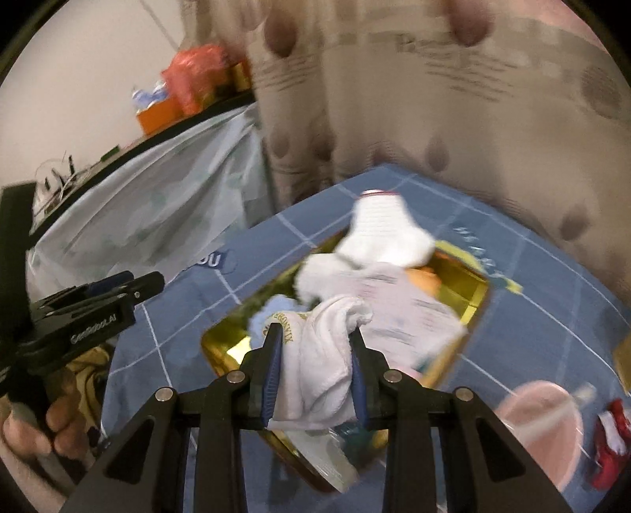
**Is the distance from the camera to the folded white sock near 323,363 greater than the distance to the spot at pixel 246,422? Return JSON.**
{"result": true}

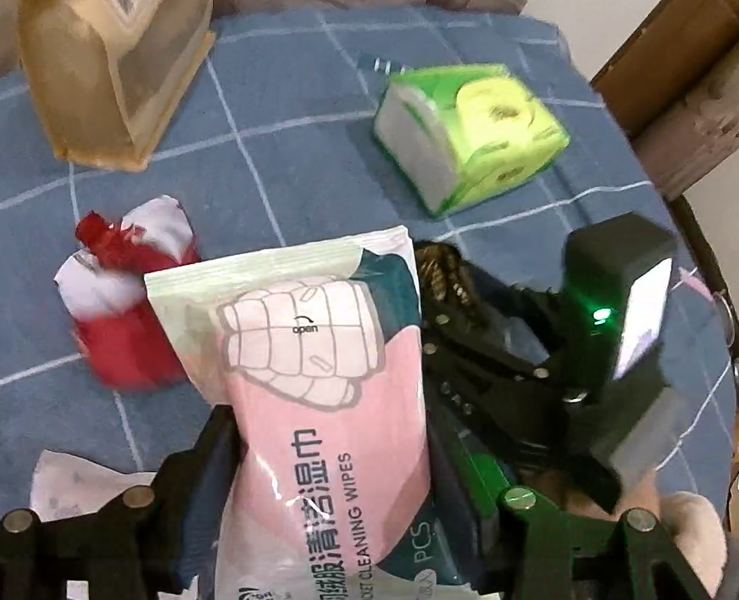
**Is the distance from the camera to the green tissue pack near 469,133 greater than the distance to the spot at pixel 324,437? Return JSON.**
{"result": true}

